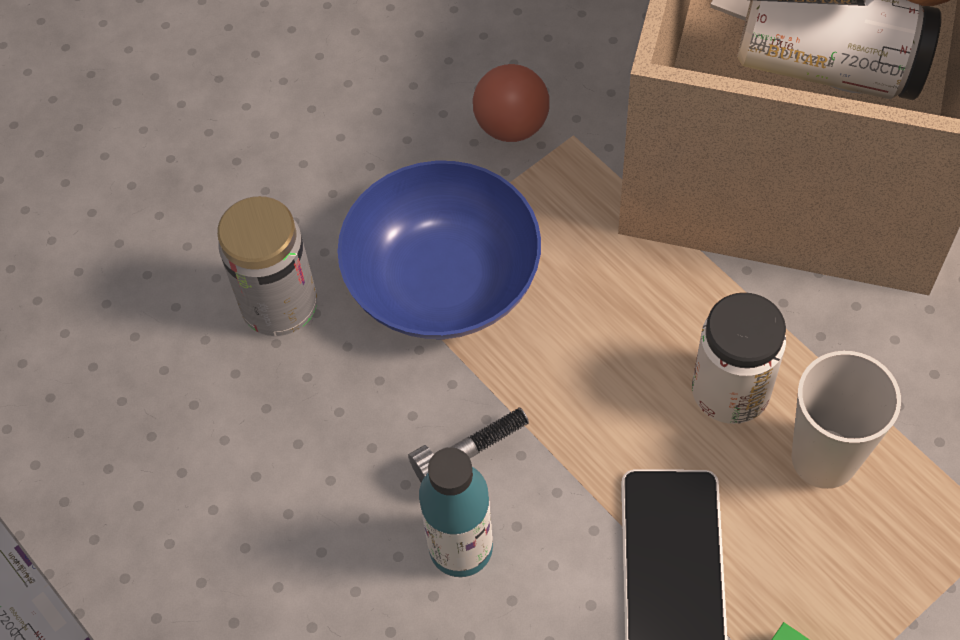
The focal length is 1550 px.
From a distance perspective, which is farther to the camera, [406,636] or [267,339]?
[267,339]

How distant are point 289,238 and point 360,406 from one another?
0.507 feet

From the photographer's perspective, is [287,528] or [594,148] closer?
[287,528]

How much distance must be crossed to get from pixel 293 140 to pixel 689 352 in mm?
399

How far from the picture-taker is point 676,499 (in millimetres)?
1184

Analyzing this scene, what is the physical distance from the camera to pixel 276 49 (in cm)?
141.6

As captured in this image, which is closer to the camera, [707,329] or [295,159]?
[707,329]

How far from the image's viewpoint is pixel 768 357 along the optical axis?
1127 mm

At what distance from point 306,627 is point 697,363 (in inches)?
14.04

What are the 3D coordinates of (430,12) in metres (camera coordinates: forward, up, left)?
(1.430, 0.284, 0.046)

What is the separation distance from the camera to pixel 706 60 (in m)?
1.39

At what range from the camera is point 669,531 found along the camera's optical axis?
46.13 inches

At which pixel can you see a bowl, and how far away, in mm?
(439, 249), 1303 mm

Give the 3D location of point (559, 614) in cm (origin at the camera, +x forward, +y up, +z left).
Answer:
(115.3, -21.9, -5.9)

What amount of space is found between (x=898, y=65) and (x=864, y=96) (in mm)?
119

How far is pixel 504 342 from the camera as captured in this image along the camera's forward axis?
126.3cm

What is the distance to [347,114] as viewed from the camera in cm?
137.8

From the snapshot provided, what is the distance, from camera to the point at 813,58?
4.120 ft
